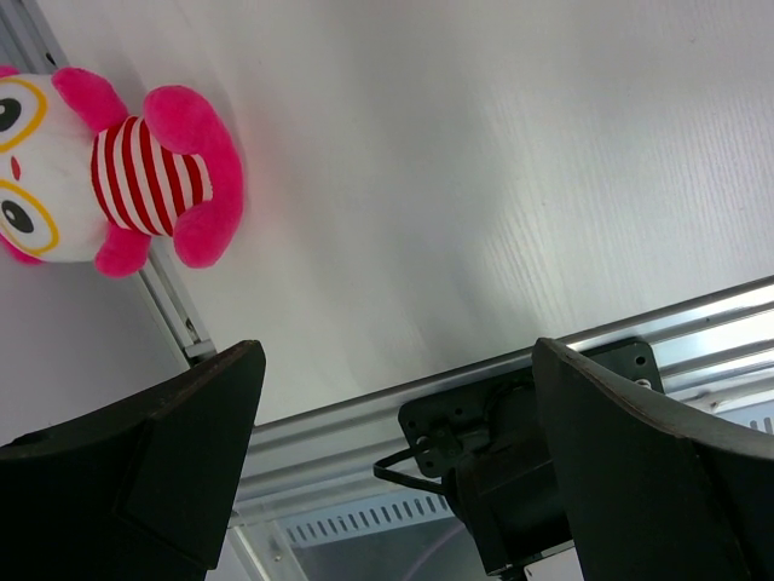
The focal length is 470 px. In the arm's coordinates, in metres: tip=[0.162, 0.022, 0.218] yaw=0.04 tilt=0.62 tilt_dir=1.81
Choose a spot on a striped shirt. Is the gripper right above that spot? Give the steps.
Striped shirt: at (146, 184)
Spot straight below the gripper: (439, 243)
Error right in the image: about -0.182 m
Error up in the image: about 0.046 m
Image right, in the arm's axes = (cos(yaw), sin(yaw)) = (cos(0.04), sin(0.04)) = (0.999, 0.040)
Image up, in the arm's axes = (-sin(yaw), cos(yaw)) = (-0.040, 0.999)
Move = error right * image right + error up * image up = -0.182 * (0.999, 0.040) + 0.046 * (-0.040, 0.999) = (-0.184, 0.039) m
New position = tip + move = (0.162, 0.022) + (-0.184, 0.039) = (-0.022, 0.061) m
Length of the move = sqrt((-0.184)^2 + 0.039^2) = 0.188 m
Lined up (within 0.02 m)? 0.188 >= 0.02, so no
